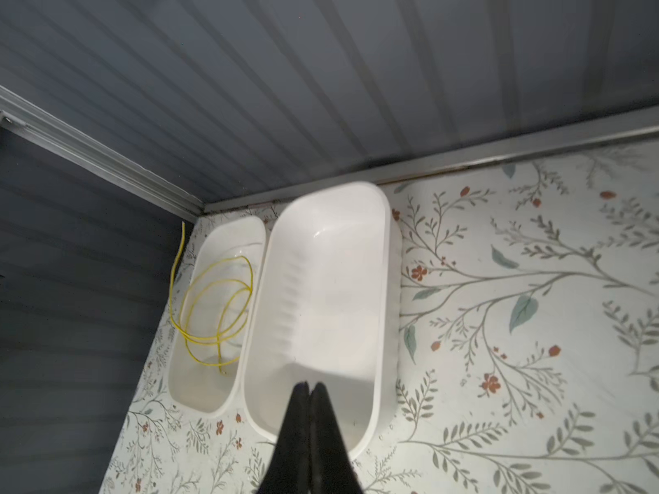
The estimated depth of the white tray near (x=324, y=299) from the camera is 35.3 cm.
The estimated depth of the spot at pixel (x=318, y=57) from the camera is 26.9 cm.
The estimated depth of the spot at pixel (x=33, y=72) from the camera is 36.0 cm.
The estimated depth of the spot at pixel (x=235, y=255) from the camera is 46.7 cm.
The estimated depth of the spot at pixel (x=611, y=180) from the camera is 23.8 cm.
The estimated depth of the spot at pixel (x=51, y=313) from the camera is 47.7 cm.
